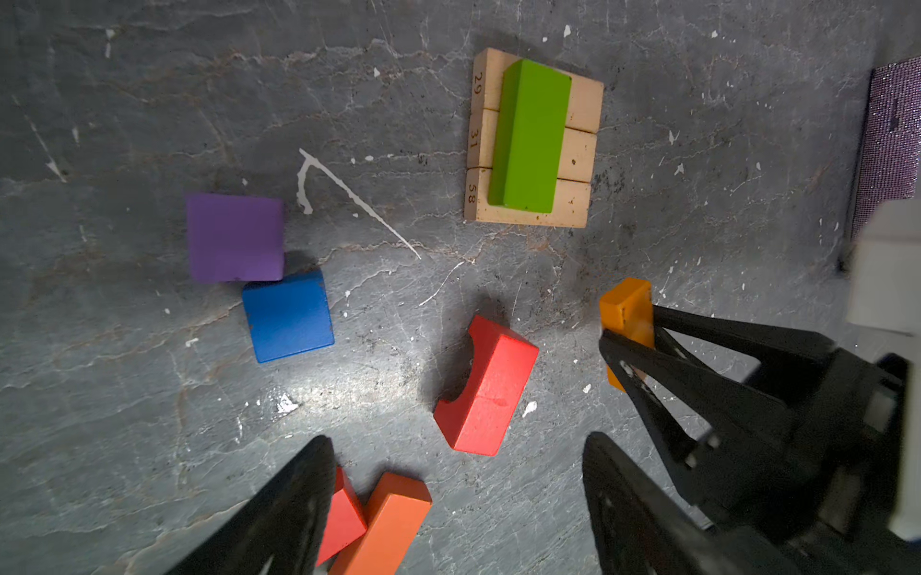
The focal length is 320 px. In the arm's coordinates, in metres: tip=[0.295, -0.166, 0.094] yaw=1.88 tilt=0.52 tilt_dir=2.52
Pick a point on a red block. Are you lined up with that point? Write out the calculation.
Red block: pixel (486, 388)
Where the gripper would land: (388, 351)
Offset right in the image ≈ 0.042 m
Offset up in the image ≈ -0.016 m
Image right, in the arm's axes = (cos(yaw), sin(yaw)) = (cos(1.88), sin(1.88)) = (-0.304, 0.953)
Image up, in the arm's axes = (-sin(yaw), cos(yaw)) = (-0.953, -0.304)
Move = offset right × image right + offset up × image up = 0.042 × (-0.304, 0.953) + (-0.016) × (-0.953, -0.304) = (0.002, 0.045) m
Target = tip + move = (0.295, -0.166) + (0.002, 0.045) = (0.297, -0.121) m
Length of the move = √(0.002² + 0.045²) = 0.045 m
Lined up (within 0.02 m)? 0.045 ≥ 0.02, so no
